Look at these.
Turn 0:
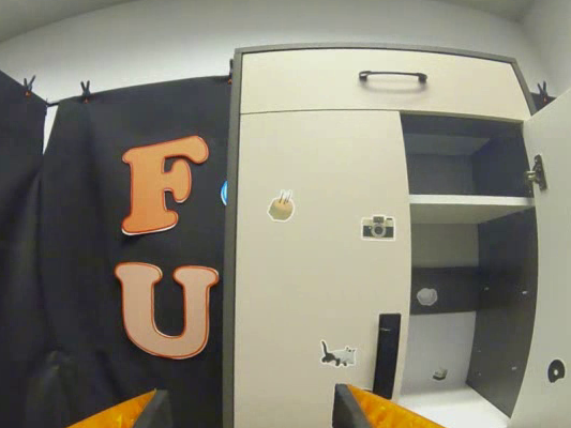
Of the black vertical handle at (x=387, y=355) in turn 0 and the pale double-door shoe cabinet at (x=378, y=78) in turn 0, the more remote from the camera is the pale double-door shoe cabinet.
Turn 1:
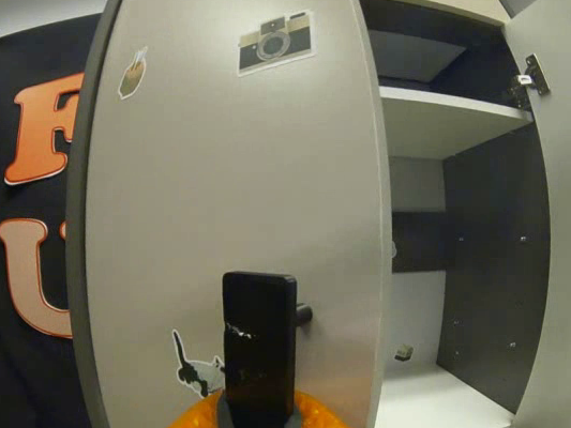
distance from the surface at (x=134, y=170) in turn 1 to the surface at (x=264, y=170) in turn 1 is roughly 10 centimetres
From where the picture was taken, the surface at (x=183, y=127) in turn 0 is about 109 centimetres away.
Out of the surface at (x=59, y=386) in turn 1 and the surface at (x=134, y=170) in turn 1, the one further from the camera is the surface at (x=59, y=386) in turn 1.
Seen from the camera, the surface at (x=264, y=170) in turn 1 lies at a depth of 16 centimetres.
